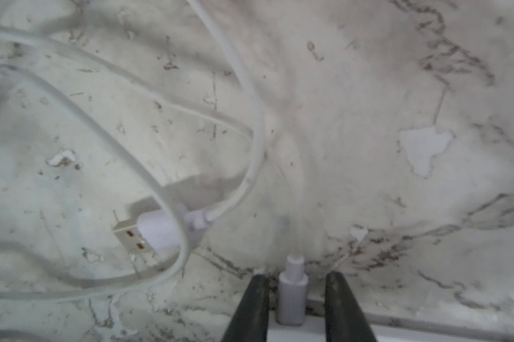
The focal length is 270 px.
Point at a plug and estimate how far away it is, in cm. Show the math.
Pixel: (291, 295)
Opposite edges: (277, 288), (307, 291)
Apparent size = √((307 − 277)² + (291 − 288)²) = 30 px
Real size ≈ 1.0 cm
Depth = focal length × real size ÷ apparent size = 270 × 1.0 ÷ 30 = 9.0 cm
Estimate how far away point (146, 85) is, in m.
0.092
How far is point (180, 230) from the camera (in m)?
0.093
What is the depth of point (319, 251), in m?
0.096
